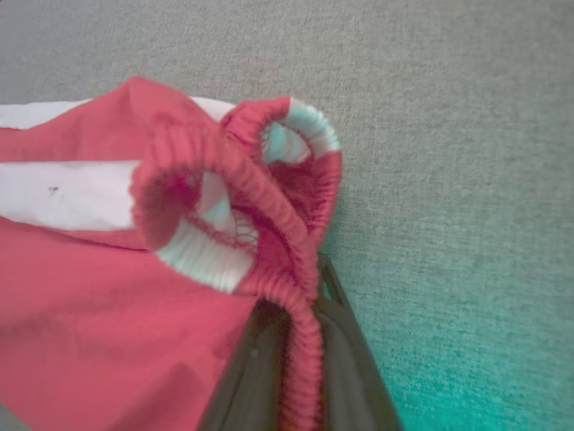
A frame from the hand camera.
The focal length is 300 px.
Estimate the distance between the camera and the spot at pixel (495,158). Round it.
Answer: Approximately 0.10 meters
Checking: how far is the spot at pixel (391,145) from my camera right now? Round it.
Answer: Approximately 0.11 meters
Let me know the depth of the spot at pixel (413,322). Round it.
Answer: Approximately 0.09 meters
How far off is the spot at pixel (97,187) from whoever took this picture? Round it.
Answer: Approximately 0.13 meters
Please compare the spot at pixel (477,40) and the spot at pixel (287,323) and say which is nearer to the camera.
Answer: The spot at pixel (287,323)
